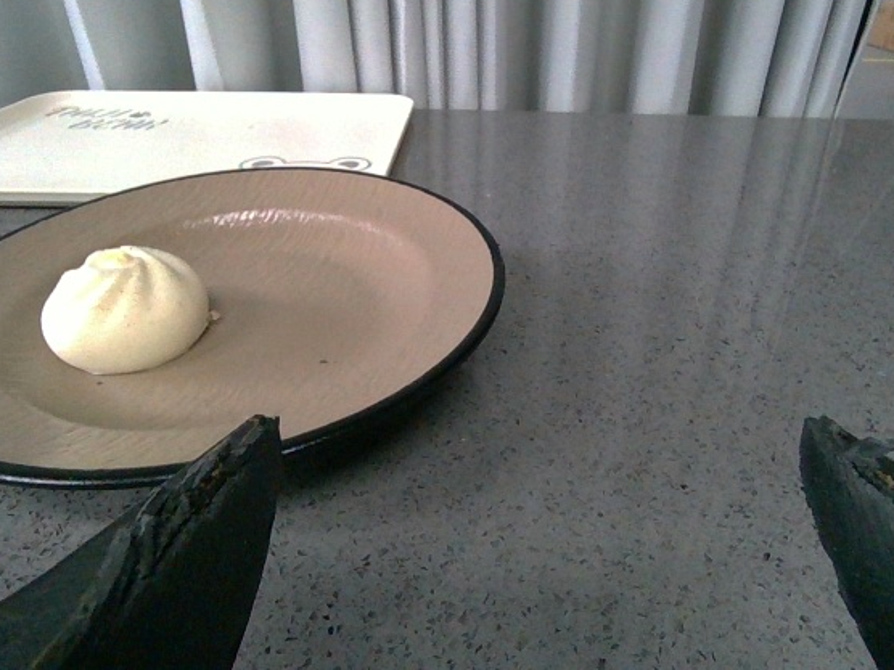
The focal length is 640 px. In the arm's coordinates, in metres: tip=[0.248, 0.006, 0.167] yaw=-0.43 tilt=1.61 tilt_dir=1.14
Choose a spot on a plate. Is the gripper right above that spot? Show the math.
Plate: pixel (362, 267)
Where the gripper would land: below the image
Offset right in the image ~ -0.064 m
Offset up in the image ~ 0.204 m
Image right, in the arm's axes = (cos(yaw), sin(yaw)) = (cos(-0.43), sin(-0.43)) = (0.909, -0.417)
Image up, in the arm's axes = (-sin(yaw), cos(yaw)) = (0.417, 0.909)
Move = offset right * image right + offset up * image up = -0.064 * (0.909, -0.417) + 0.204 * (0.417, 0.909) = (0.027, 0.212) m
New position = tip + move = (0.248, 0.006) + (0.027, 0.212) = (0.275, 0.218) m
Distance to move = sqrt(0.027**2 + 0.212**2) = 0.214 m
Lined up (within 0.02 m)? 0.214 >= 0.02, so no
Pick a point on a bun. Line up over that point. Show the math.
Bun: pixel (126, 310)
Where the gripper would land: below the image
Offset right in the image ~ -0.139 m
Offset up in the image ~ 0.128 m
Image right, in the arm's axes = (cos(yaw), sin(yaw)) = (cos(-0.43), sin(-0.43)) = (0.909, -0.417)
Image up, in the arm's axes = (-sin(yaw), cos(yaw)) = (0.417, 0.909)
Move = offset right * image right + offset up * image up = -0.139 * (0.909, -0.417) + 0.128 * (0.417, 0.909) = (-0.073, 0.174) m
New position = tip + move = (0.248, 0.006) + (-0.073, 0.174) = (0.175, 0.180) m
Distance to move = sqrt((-0.073)**2 + 0.174**2) = 0.189 m
Already lined up (within 0.02 m)? 0.189 >= 0.02, so no
